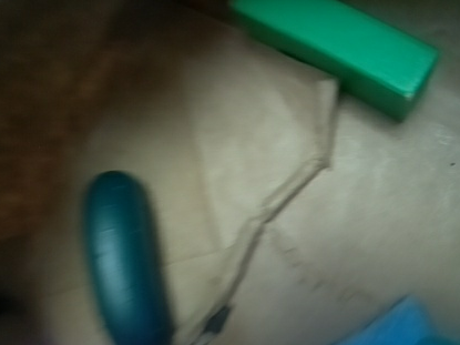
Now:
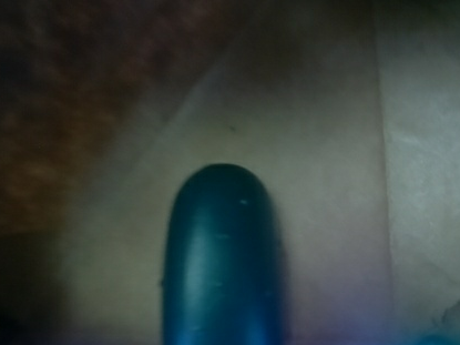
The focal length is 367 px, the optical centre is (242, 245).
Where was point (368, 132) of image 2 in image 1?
[188, 139]
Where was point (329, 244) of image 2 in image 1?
[181, 204]
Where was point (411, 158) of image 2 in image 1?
[212, 147]
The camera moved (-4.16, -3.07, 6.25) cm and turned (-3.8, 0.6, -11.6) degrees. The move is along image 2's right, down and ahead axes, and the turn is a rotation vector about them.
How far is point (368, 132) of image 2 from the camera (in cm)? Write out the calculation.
Match in image 1: (188, 139)
Lens distortion: small
Without the rotation = (188, 139) rotated by (3.8, -0.6, 11.6) degrees = (208, 103)
Shift in x = 208 − 368 = -160 px
Pixels from centre = 208 − 242 = -34 px
Depth = (focal length × move right − pixels from centre × move ahead) ÷ shift = (367 × (-4.16) − (-34) × 6.25) ÷ (-160) = (-1526.72 − (-212.5)) ÷ (-160) = -1314.22 ÷ (-160) = 8.2 cm
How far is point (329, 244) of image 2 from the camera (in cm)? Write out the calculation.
Match in image 1: (181, 204)
Lens distortion: small
Without the rotation = (181, 204) rotated by (3.8, -0.6, 11.6) degrees = (188, 167)
Shift in x = 188 − 329 = -141 px
Pixels from centre = 188 − 242 = -54 px
Depth = (focal length × move right − pixels from centre × move ahead) ÷ shift = (367 × (-4.16) − (-54) × 6.25) ÷ (-141) = (-1526.72 − (-337.5)) ÷ (-141) = -1189.22 ÷ (-141) = 8.4 cm
